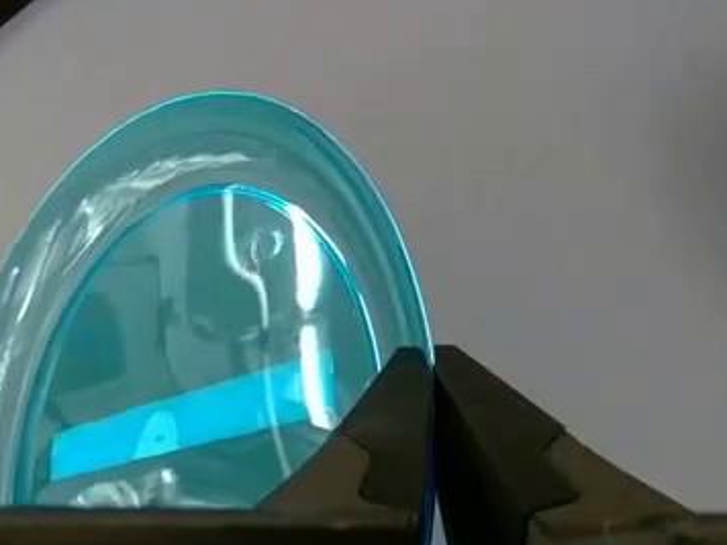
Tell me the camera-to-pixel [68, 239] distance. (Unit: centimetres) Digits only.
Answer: 16.6
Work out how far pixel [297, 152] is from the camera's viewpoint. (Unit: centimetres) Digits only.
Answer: 14.4
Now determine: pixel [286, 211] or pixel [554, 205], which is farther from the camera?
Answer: pixel [554, 205]
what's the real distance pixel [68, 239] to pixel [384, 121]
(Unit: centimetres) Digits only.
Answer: 15.4
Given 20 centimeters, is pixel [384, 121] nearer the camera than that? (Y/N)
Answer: N
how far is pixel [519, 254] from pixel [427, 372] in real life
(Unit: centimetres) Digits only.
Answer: 13.8
